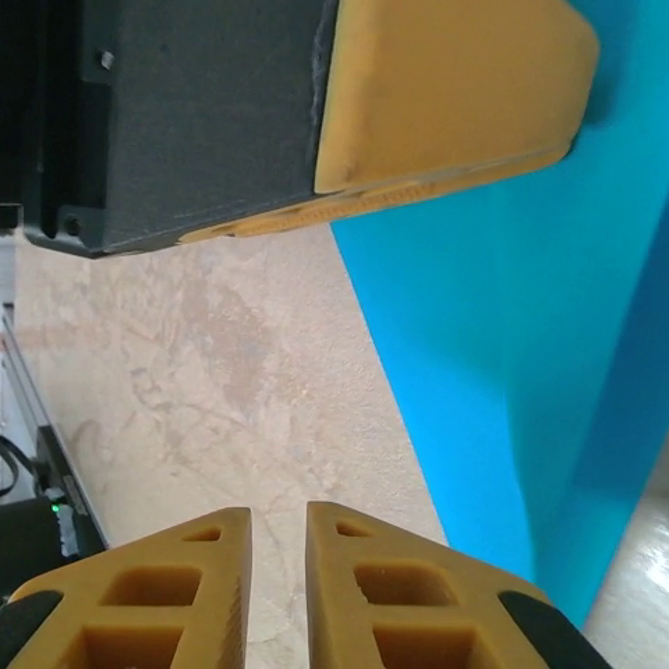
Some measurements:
- Which way to the paper at <531, 279> from the tool tip, left or right?
- right
- What is the depth gap between the gripper fingertips and the paper at <531, 279>, along the approach direction only?
- 1.3 inches
